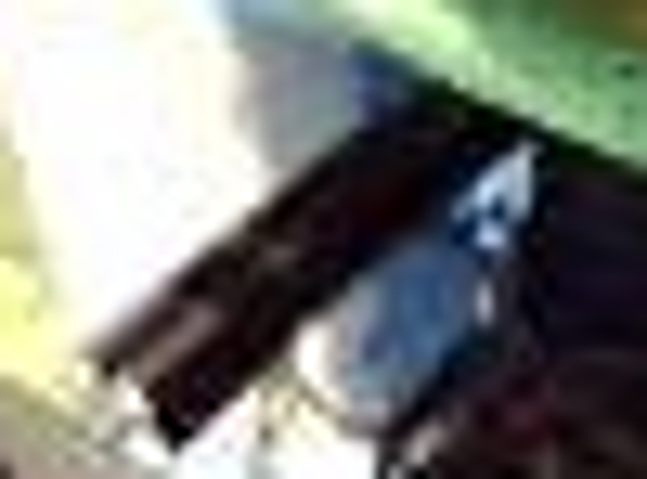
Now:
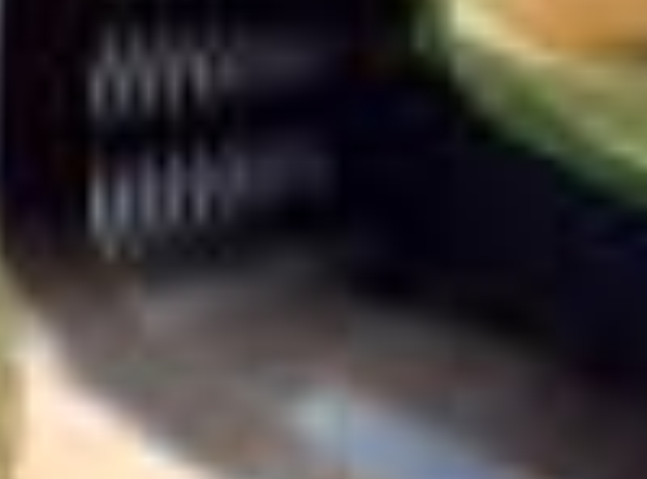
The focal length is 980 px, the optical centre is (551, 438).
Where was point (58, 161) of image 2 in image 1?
out of view
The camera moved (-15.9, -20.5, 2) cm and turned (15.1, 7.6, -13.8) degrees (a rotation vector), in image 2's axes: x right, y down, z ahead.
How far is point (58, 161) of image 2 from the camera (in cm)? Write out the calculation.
In image 1: out of view, so can't triangulate
Estimated depth ≈ 26.4 cm
